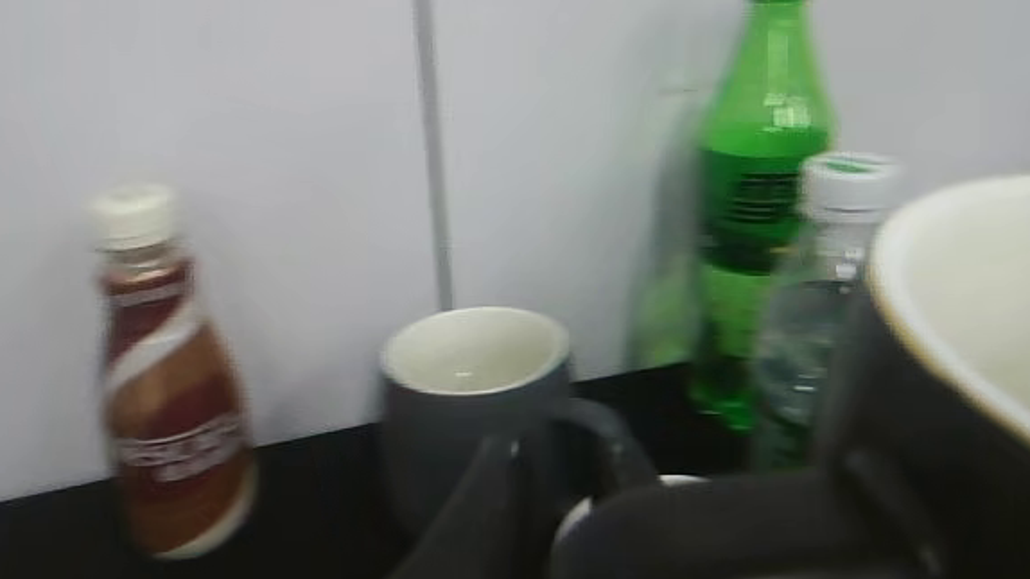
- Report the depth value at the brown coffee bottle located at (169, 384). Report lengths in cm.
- 36 centimeters.
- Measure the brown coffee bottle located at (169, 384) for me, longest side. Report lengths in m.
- 0.16 meters.
